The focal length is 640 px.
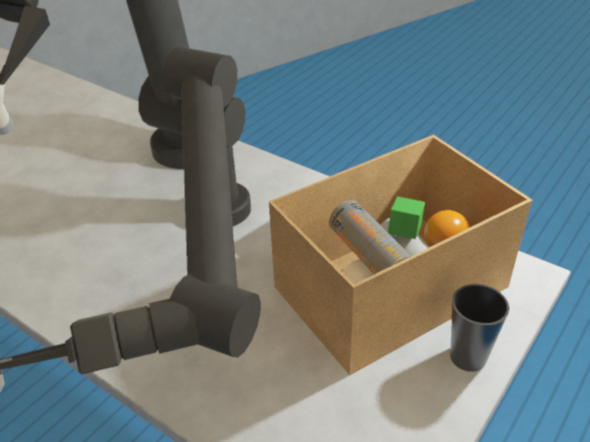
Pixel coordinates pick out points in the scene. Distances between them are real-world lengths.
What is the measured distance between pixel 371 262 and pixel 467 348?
0.165 metres

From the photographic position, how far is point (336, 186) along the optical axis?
942 millimetres

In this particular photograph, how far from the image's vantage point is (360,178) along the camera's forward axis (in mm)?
961

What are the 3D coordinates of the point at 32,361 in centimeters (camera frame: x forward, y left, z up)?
(65.6, 26.9, -14.4)

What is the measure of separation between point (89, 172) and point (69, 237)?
191 millimetres

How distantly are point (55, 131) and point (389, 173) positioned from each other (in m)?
0.770

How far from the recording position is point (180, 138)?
1233 millimetres

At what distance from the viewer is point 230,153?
1047mm

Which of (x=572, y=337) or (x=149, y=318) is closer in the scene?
(x=149, y=318)

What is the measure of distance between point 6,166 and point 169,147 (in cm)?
33.2

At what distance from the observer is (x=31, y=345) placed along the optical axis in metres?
2.073

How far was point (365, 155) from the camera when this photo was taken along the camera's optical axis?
9.379 ft

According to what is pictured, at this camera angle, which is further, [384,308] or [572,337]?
[572,337]

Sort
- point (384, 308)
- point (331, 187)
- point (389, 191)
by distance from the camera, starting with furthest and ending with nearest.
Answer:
point (389, 191)
point (331, 187)
point (384, 308)

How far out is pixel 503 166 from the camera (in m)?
2.764

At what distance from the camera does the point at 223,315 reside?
2.306 ft

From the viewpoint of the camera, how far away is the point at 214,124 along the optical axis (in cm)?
87.7

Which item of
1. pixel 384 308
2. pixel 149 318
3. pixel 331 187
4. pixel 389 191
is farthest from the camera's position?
pixel 389 191

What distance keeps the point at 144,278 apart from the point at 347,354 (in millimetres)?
364

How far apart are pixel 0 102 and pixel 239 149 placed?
20.81 inches

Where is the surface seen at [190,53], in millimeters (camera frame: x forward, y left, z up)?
(936, 153, 245)

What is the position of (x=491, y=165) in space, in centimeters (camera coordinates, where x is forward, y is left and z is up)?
(277.2, -85.2, 24.1)

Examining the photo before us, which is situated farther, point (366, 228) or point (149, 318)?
point (366, 228)
